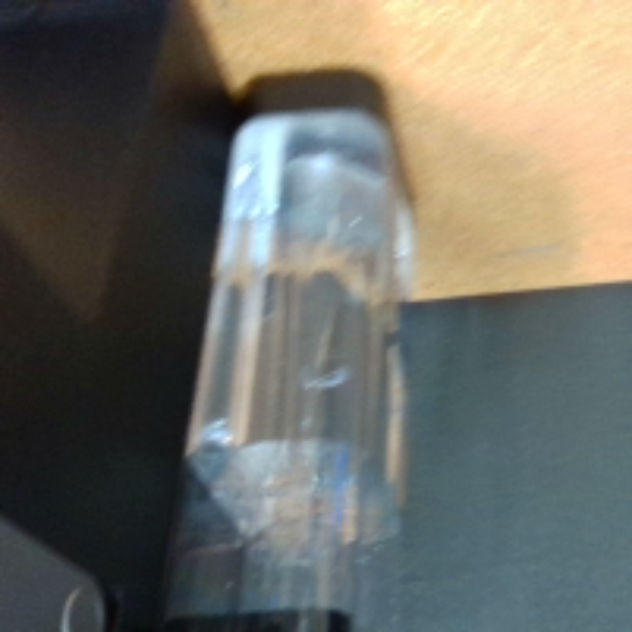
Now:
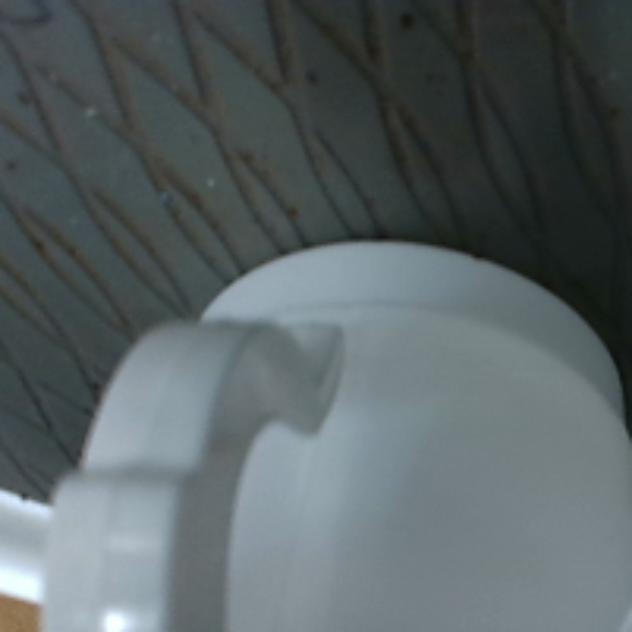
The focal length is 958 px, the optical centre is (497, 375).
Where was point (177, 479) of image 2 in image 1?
moved
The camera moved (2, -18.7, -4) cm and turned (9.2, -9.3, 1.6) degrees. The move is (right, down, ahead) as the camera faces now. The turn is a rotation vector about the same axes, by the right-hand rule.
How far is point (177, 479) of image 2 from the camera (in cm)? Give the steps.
Match in image 1: it moved, so can't triangulate
Estimated depth ≈ 5.9 cm
